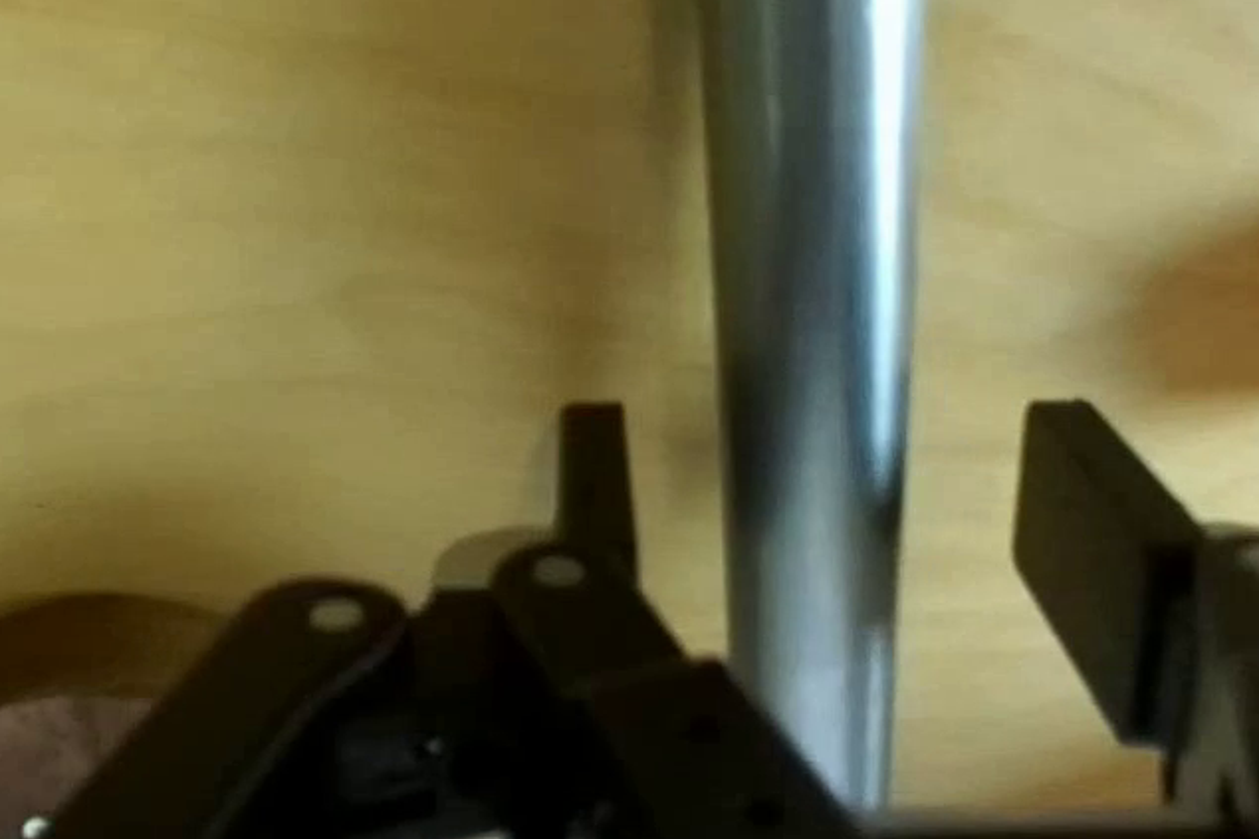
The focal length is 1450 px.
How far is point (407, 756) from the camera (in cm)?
11.5
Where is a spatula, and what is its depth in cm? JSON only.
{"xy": [819, 185], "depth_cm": 14.2}
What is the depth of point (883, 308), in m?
0.149
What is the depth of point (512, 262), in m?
0.167
